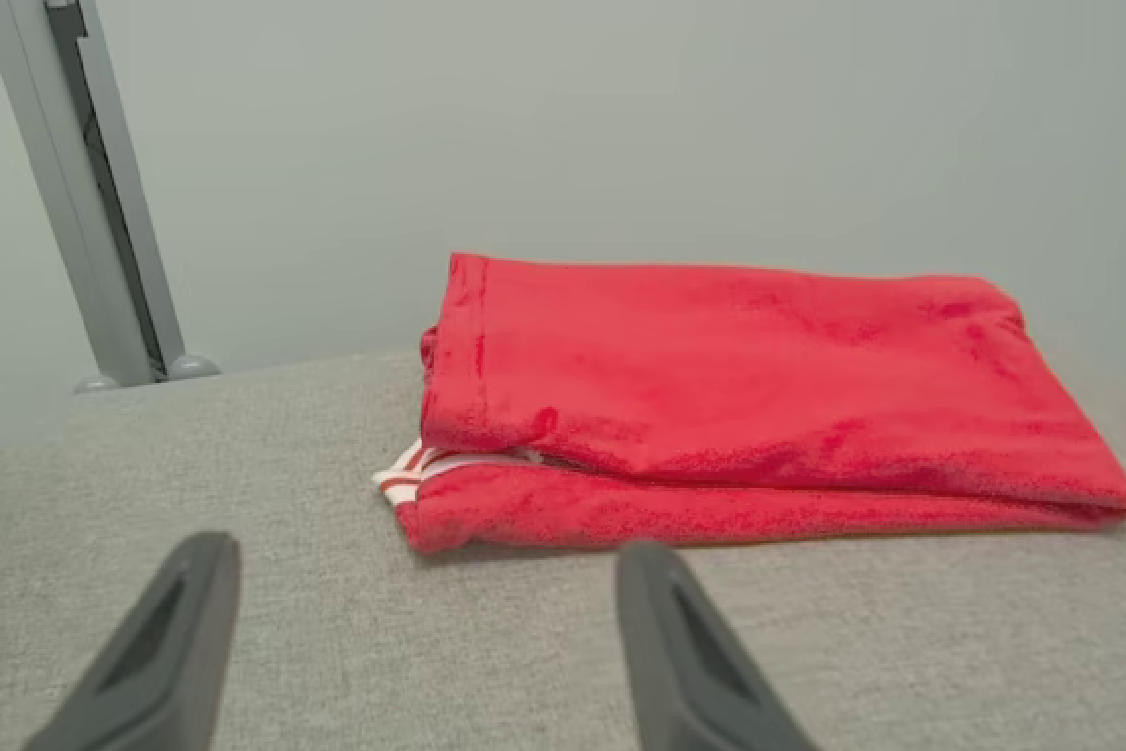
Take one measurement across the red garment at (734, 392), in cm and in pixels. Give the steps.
Actual span ≈ 19.6 cm
Endpoints: (422, 403), (1057, 382)
Span in pixels = √((1057 - 422)² + (403 - 382)²) = 635 px
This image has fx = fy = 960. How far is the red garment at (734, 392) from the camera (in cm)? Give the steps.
Distance = focal length · actual span / span in pixels = 960 · 19.6 / 635 = 29.6 cm
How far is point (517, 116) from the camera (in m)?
0.637
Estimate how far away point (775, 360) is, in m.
0.312
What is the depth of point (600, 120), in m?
0.641
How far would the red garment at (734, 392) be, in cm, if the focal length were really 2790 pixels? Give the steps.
Distance = focal length · actual span / span in pixels = 2790 · 19.6 / 635 = 86.1 cm
